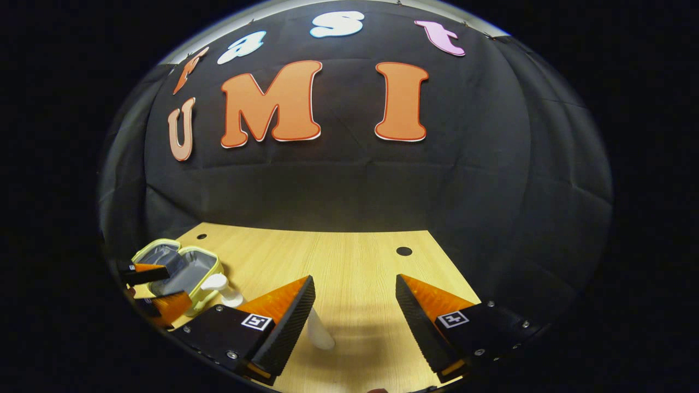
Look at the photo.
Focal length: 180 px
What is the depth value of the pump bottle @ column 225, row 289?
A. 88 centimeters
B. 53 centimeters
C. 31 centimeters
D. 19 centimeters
D.
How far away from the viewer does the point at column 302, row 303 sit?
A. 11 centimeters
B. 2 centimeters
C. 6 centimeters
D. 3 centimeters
A.
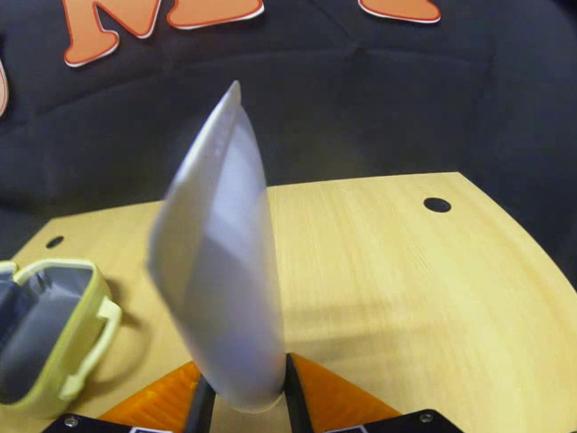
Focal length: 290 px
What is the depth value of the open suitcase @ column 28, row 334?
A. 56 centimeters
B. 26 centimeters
B.
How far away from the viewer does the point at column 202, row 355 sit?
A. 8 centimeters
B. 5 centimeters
A.
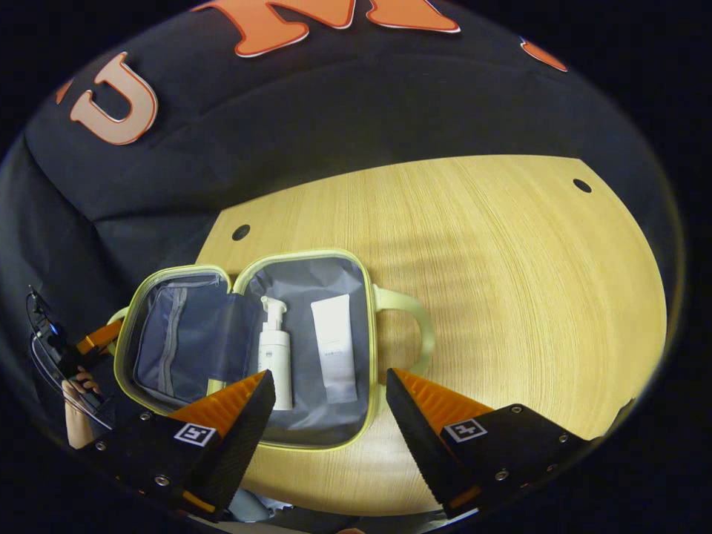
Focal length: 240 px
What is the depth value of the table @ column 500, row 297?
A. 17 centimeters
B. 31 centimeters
B.
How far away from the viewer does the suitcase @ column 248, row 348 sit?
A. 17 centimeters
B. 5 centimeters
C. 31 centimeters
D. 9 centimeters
C.
